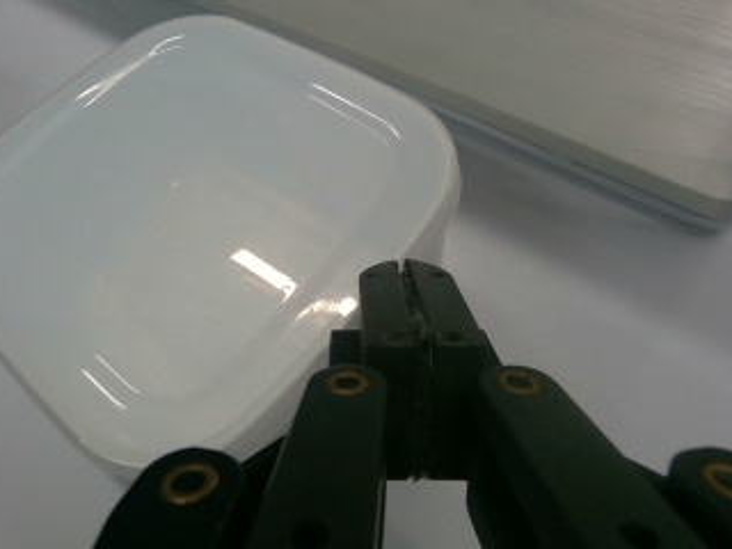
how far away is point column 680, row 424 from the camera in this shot I'd say 5.8 inches.
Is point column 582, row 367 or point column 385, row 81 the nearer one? Point column 582, row 367 is nearer the lens.
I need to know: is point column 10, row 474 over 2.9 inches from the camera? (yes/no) Yes
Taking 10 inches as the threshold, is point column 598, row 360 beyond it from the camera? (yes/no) No
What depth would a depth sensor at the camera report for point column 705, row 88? Depth: 7.2 inches.
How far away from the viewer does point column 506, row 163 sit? Somewhere near 7.8 inches.
